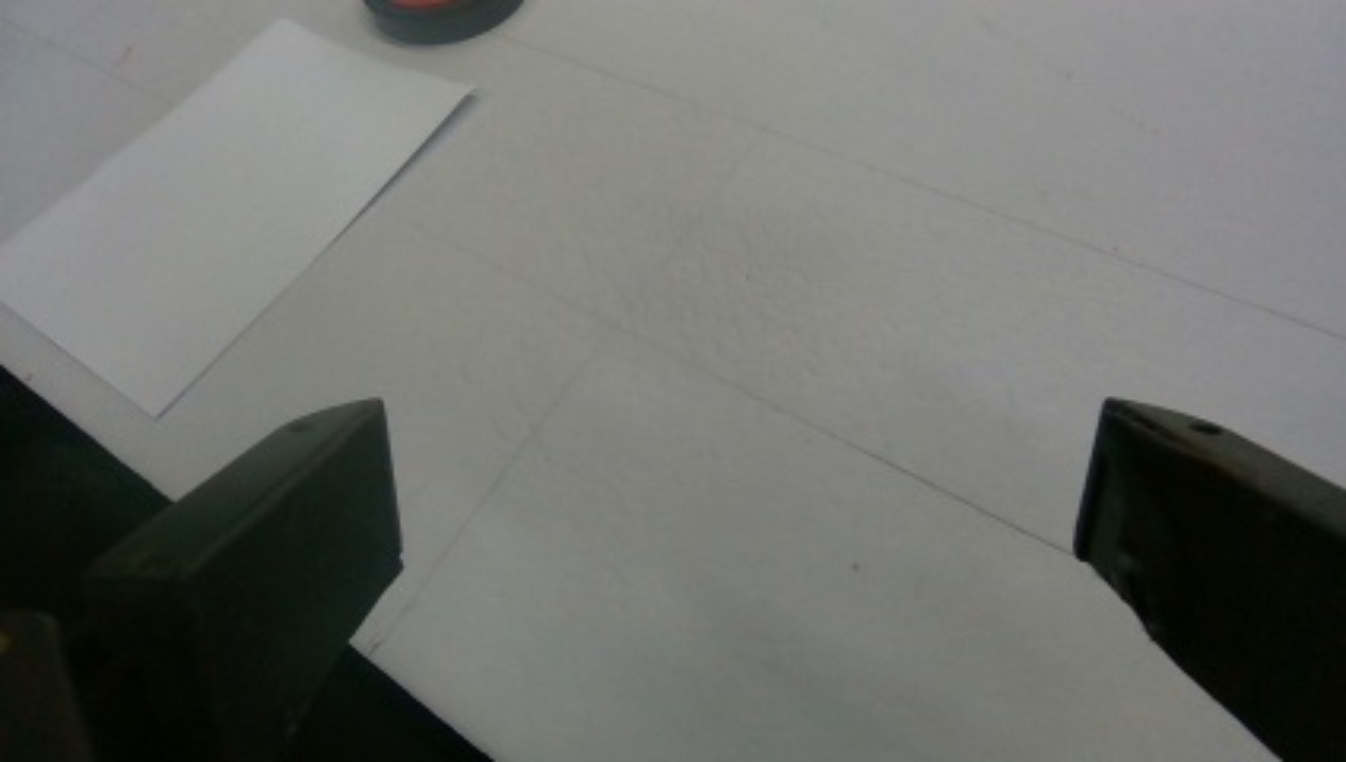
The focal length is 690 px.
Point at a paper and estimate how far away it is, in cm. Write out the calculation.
Location: (223, 204)
Edge pixels: (63, 347), (357, 53)
Size in the image = √((357 − 63)² + (347 − 53)²) = 416 px
True size ≈ 15.0 cm
Distance = focal length × true size / size in the image = 690 × 15.0 / 416 = 24.9 cm
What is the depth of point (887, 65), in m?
0.247
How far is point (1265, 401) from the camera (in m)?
0.176
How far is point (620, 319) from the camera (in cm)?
20.6
